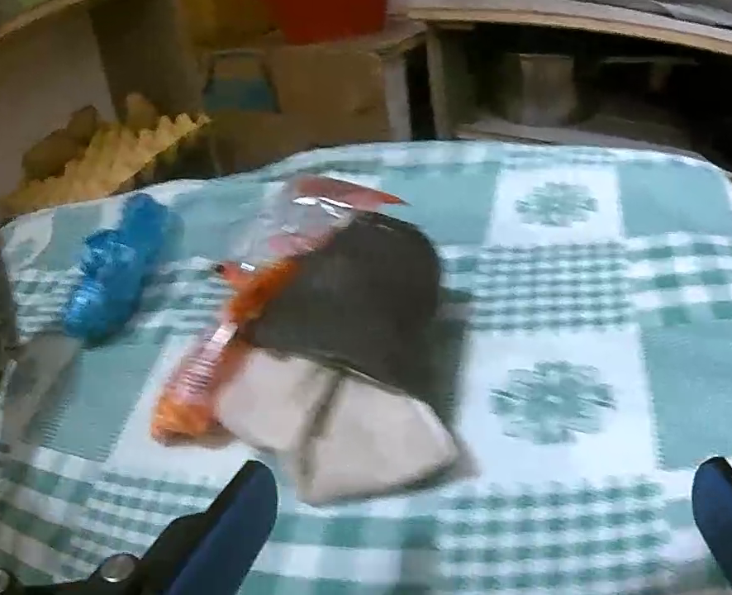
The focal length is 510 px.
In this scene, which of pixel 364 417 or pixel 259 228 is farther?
pixel 259 228

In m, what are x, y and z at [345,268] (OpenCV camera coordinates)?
(-0.008, -0.012, 0.210)

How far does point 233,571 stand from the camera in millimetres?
87

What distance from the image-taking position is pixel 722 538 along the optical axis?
75 millimetres

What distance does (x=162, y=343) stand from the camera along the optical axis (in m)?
0.270

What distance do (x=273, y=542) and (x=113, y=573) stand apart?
0.109 metres

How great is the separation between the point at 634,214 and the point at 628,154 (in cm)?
7.2

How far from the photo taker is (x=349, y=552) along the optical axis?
16.2 cm

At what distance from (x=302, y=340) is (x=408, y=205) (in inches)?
6.31

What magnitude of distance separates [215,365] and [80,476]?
104 millimetres

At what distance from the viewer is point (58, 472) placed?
0.698 feet

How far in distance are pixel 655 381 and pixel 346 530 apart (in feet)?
0.455

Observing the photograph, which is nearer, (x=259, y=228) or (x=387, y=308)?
(x=387, y=308)

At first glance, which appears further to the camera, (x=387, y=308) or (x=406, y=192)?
(x=406, y=192)

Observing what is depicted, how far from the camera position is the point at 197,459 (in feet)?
0.676

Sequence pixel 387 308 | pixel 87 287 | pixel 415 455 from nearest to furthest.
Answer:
pixel 415 455 → pixel 387 308 → pixel 87 287

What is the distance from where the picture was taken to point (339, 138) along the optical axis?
0.662 meters

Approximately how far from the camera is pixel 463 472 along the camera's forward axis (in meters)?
0.178

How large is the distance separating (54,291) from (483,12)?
1.884 ft

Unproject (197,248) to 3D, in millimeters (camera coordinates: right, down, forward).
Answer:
(-117, -33, 336)

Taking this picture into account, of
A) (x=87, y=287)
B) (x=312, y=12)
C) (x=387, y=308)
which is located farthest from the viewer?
(x=312, y=12)

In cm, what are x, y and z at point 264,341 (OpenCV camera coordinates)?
(-4.0, 1.7, 19.8)

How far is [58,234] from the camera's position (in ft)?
1.350
